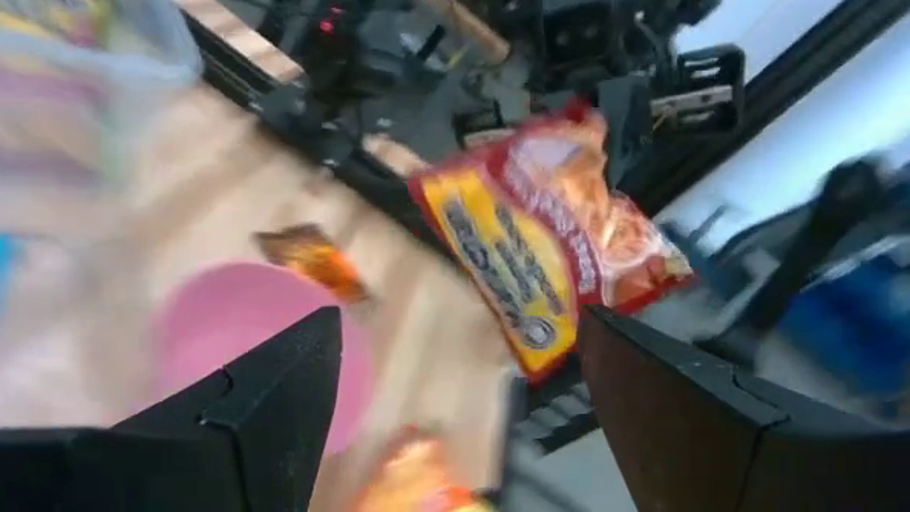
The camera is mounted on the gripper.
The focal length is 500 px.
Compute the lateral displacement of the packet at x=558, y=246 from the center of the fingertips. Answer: right 5.4 cm
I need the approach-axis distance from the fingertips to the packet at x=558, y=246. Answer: about 12.6 cm
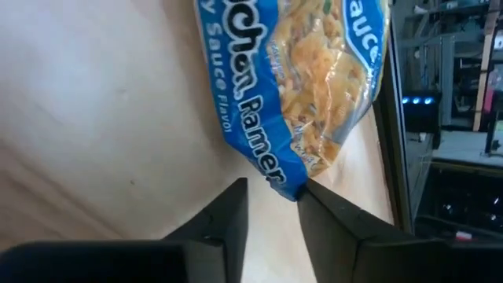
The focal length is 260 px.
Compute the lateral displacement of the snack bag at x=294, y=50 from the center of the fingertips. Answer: right 0.3 cm
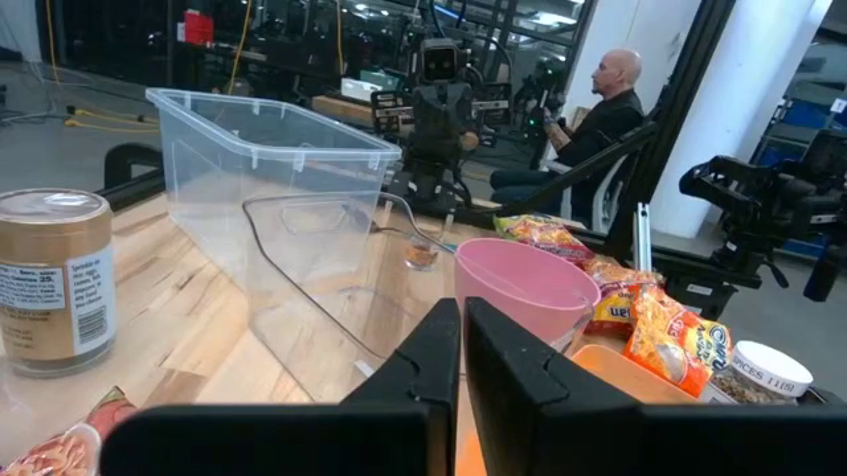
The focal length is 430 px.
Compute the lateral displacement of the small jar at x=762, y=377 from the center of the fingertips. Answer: right 21.6 cm
